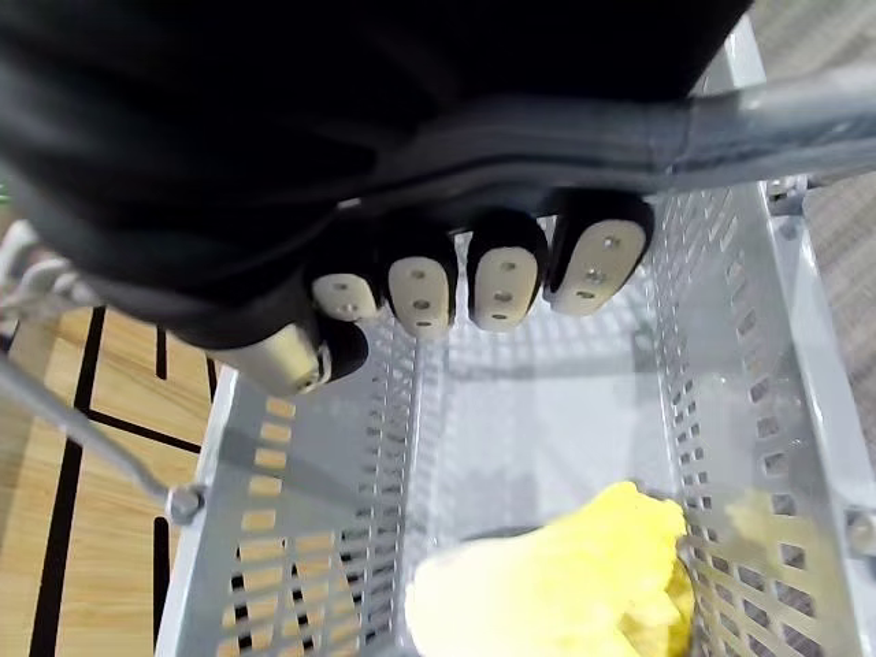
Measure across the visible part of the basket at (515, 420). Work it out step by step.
Physical span: about 21.9 cm
Endpoints: (210, 420), (857, 420)
Span in pixels = 857 - 210 = 647 px
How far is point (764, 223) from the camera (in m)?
0.121
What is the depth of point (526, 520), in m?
0.301
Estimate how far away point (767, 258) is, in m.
0.120
